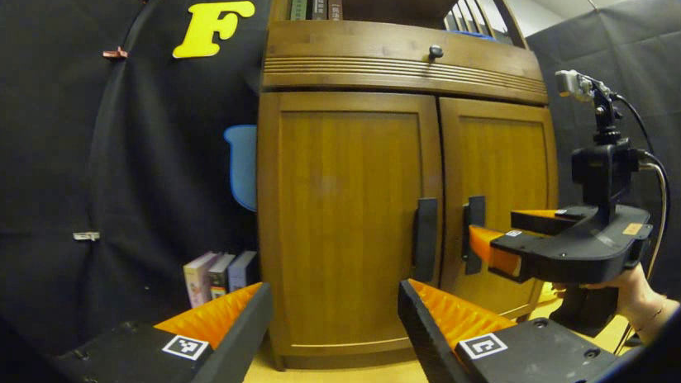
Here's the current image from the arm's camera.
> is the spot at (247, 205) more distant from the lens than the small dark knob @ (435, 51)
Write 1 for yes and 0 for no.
1
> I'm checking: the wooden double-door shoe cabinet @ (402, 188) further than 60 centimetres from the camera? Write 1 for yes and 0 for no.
0
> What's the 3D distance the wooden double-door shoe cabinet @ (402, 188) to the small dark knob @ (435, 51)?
roughly 28 centimetres
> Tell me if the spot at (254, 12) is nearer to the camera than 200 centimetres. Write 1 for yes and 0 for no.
1
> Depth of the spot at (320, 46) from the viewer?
roughly 38 centimetres
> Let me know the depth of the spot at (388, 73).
roughly 39 centimetres
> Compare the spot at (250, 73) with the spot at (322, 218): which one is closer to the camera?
the spot at (322, 218)
